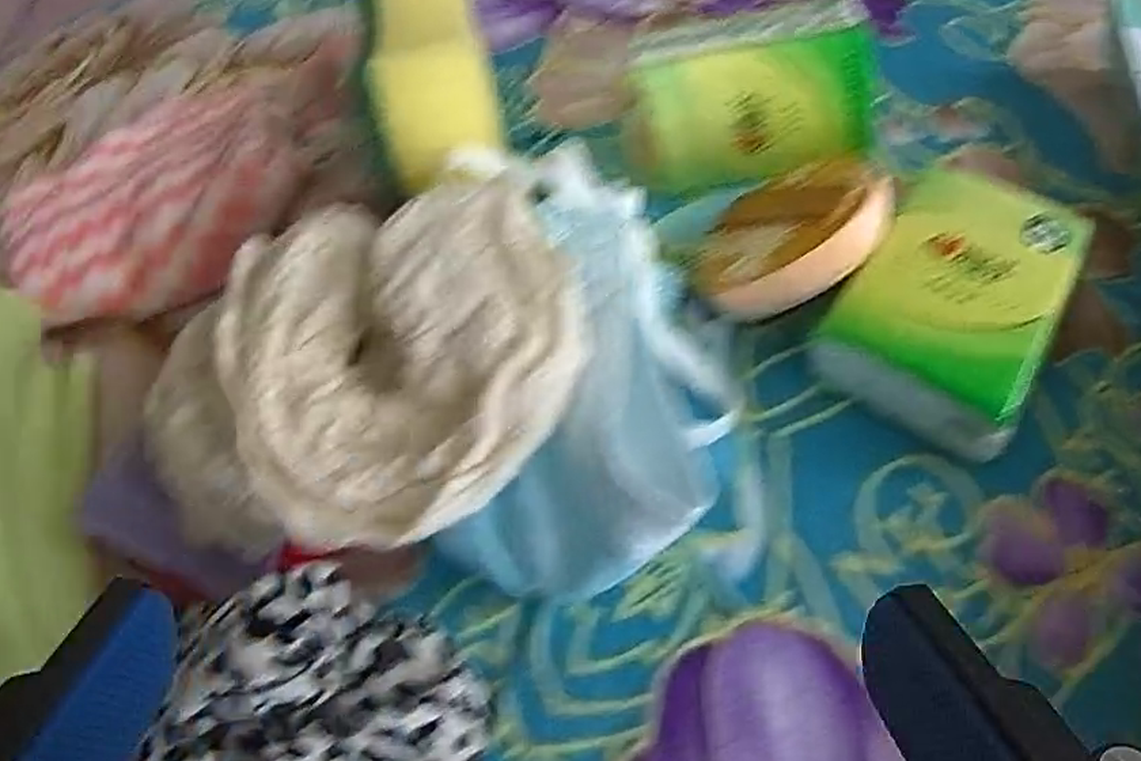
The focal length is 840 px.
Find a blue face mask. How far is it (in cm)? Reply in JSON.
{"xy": [621, 477], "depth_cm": 14.5}
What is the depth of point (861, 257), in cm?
17.2
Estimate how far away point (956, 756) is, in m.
0.078
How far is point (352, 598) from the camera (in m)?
0.186
